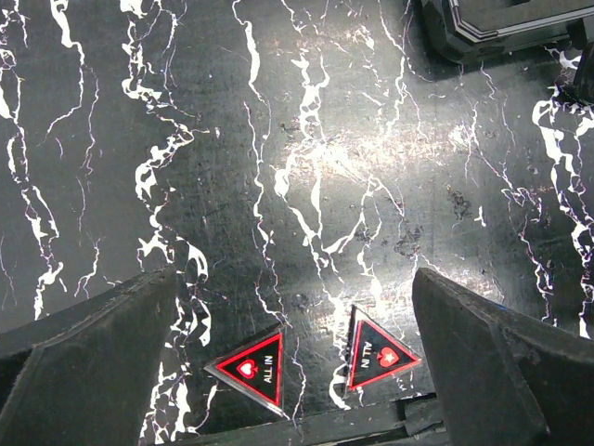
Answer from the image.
Estimate depth: the spot at (x=66, y=316). Measure in millimeters.

94

How far away does the spot at (x=495, y=201) sit from the point where this was shot? Measure in millimeters.

318

How far apart are the spot at (x=458, y=43) and the spot at (x=547, y=124) in real space, point to point? Measure in millimeters.

109

Check whether the distance from the camera to the spot at (x=458, y=43) exceeds 580 millimeters. Yes or no?

No.

From the camera, how far is the spot at (x=16, y=23)? Measure in millimeters.

312

How far away does the spot at (x=208, y=195) sit from the point where this was shot? Measure in millimeters.

314

Now find how far the spot at (x=16, y=23) is from the spot at (x=208, y=195). Measure in millimeters.

202

More than 620 millimeters between the camera and the spot at (x=282, y=257)? Yes or no?

No.

